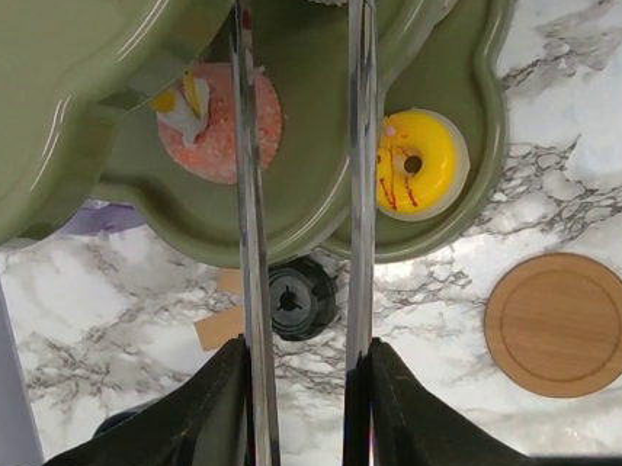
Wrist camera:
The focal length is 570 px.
<question>Please give distance of pixel (285, 301) from pixel (41, 368).
[A] 0.81 m
[B] 0.17 m
[C] 0.48 m
[D] 0.28 m</question>
<answer>[D] 0.28 m</answer>
<question>Please give distance of pixel (300, 68) from pixel (416, 314).
[A] 0.39 m
[B] 0.14 m
[C] 0.19 m
[D] 0.28 m</question>
<answer>[C] 0.19 m</answer>
<question>Please give distance of pixel (54, 52) from pixel (316, 10).
[A] 0.26 m
[B] 0.05 m
[C] 0.12 m</question>
<answer>[C] 0.12 m</answer>
<question>whether pixel (54, 52) is farther from the viewer than pixel (316, 10)
[A] No
[B] Yes</question>
<answer>[A] No</answer>
<question>What's the z-distance of pixel (285, 301) from the camera?
[A] 0.15 m
[B] 0.39 m
[C] 0.24 m</question>
<answer>[B] 0.39 m</answer>
